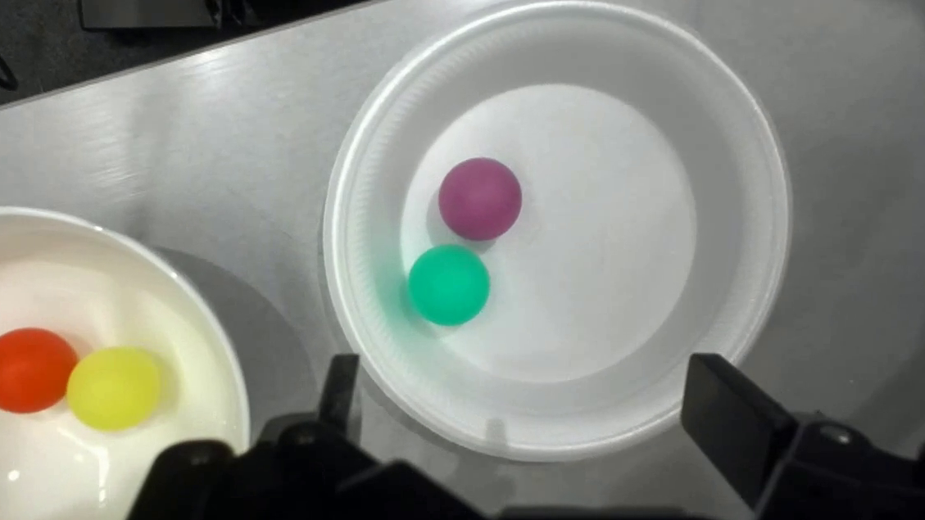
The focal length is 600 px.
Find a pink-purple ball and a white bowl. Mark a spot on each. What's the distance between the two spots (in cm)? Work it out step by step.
Pink-purple ball: pixel (478, 197), depth ≈ 27.8 cm
White bowl: pixel (569, 88), depth ≈ 30.1 cm
Offset across the image ≈ 7.6 cm
Depth offset = 30.1 - 27.8 = 2.3 cm
Straight-line distance = sqrt(offset across the image^2 + depth offset^2) = sqrt(7.6^2 + 2.3^2) = 7.9 cm
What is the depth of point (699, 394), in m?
0.151
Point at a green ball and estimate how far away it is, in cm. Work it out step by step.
Location: (450, 273)
Edges: (408, 285), (489, 285)
Size in pixels = 489 - 408 = 81 px
Physical size ≈ 3.9 cm
Distance = focal length * physical size / size in pixels = 600 * 3.9 / 81 = 28.9 cm
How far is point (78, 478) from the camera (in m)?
0.305
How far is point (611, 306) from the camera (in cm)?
32.0
